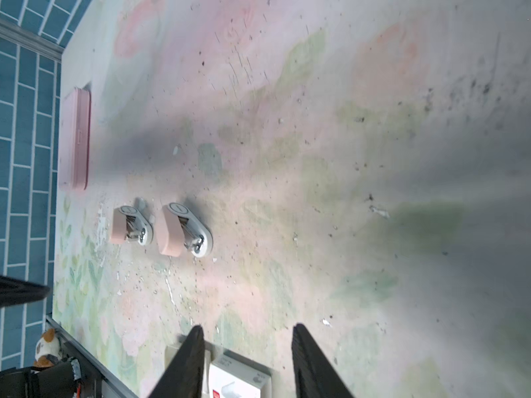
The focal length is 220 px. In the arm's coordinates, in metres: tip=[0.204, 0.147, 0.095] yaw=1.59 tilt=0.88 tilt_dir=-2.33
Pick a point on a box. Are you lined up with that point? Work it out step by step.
Box: pixel (236, 380)
Going straight down, the gripper lands at: (320, 293)
Offset right in the image ≈ -0.065 m
Offset up in the image ≈ -0.071 m
Image right, in the arm's axes = (cos(yaw), sin(yaw)) = (cos(1.59), sin(1.59)) = (-0.019, 1.000)
Image up, in the arm's axes = (-sin(yaw), cos(yaw)) = (-1.000, -0.019)
Move = offset right · image right + offset up · image up = -0.065 · (-0.019, 1.000) + (-0.071) · (-1.000, -0.019) = (0.072, -0.064) m
Target = tip + move = (0.204, 0.147) + (0.072, -0.064) = (0.276, 0.083) m
Distance to move = √(0.072² + (-0.064)²) = 0.096 m
Lined up (within 0.02 m)? 0.096 ≥ 0.02, so no
